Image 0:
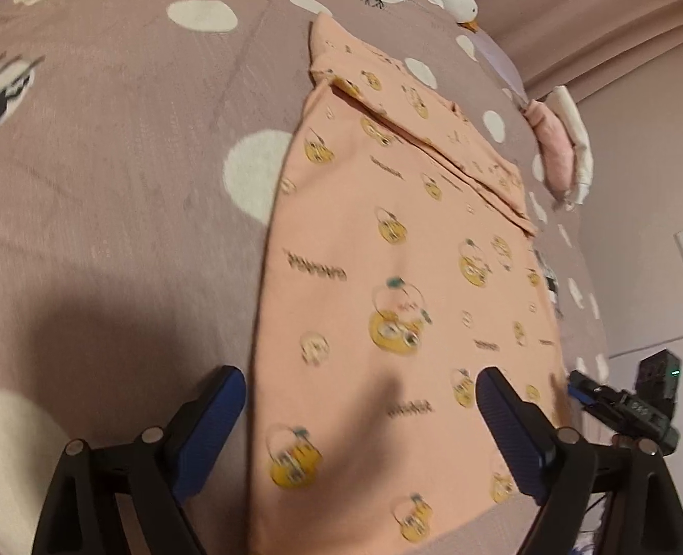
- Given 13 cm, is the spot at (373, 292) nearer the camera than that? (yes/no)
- no
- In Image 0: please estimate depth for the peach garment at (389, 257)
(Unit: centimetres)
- ~18.2 cm
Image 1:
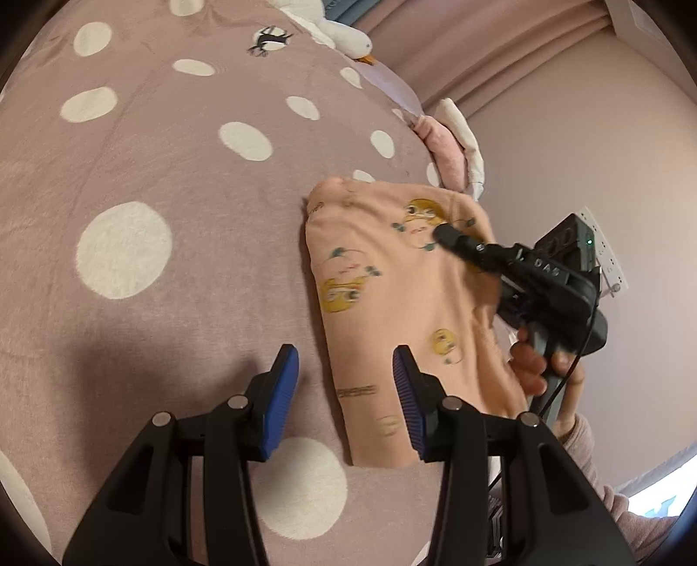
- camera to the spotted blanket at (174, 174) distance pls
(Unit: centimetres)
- ~16.5 cm
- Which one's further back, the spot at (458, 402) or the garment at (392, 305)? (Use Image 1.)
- the garment at (392, 305)
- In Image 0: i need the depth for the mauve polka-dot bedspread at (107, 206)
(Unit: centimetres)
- ~10.1 cm
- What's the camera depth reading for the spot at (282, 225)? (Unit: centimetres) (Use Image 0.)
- ~14.6 cm
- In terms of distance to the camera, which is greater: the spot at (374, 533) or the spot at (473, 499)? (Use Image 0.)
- the spot at (473, 499)
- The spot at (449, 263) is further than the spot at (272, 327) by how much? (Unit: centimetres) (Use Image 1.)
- ~3.0 cm
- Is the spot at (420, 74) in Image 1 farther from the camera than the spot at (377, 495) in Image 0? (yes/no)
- yes
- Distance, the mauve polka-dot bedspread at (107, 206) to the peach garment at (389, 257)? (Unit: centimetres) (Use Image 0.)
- ~15.0 cm
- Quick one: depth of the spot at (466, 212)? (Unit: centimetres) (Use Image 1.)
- ~19.8 cm
